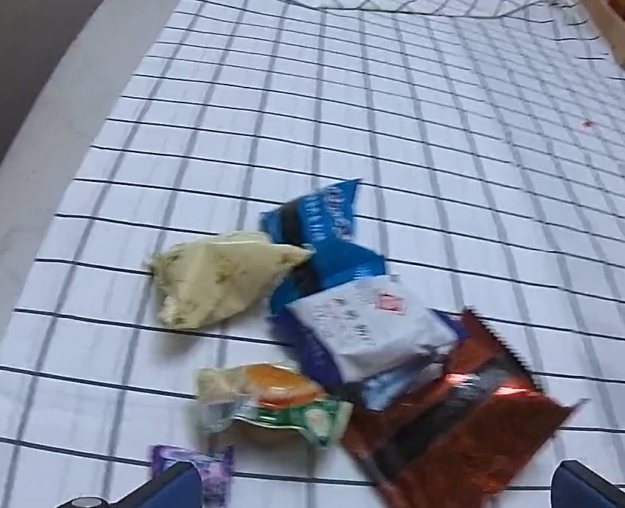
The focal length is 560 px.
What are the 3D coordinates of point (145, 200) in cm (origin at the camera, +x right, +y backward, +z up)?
(-11.1, -35.8, 3.7)

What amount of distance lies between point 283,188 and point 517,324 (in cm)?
18.5

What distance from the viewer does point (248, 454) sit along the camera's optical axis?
249 millimetres

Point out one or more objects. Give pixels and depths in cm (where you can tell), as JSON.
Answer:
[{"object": "white cloth", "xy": [458, 85], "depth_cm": 58.3}, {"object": "white pouch", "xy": [361, 322], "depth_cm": 27.0}, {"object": "long table", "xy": [34, 151], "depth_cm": 37.6}, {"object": "blue bag", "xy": [320, 226], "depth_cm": 30.8}, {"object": "small purple sweet", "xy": [198, 463]}, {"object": "orange-and-green wrapper", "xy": [272, 404], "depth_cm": 23.3}]

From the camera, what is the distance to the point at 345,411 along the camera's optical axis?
0.248 meters

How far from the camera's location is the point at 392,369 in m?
0.263

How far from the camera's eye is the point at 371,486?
0.812 ft

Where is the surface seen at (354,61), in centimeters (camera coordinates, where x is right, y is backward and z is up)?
(4.1, -56.9, 20.7)

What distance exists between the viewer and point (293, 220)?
1.042 feet

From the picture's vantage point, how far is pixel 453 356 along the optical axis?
0.257m

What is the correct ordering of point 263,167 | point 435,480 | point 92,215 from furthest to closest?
point 263,167 → point 92,215 → point 435,480

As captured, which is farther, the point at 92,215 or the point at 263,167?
the point at 263,167

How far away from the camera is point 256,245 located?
0.281m

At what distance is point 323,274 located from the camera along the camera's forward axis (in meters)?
0.307

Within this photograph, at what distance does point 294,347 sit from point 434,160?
242 millimetres

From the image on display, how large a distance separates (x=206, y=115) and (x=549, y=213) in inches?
11.63

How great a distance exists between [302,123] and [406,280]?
179 mm

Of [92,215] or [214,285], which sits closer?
[214,285]
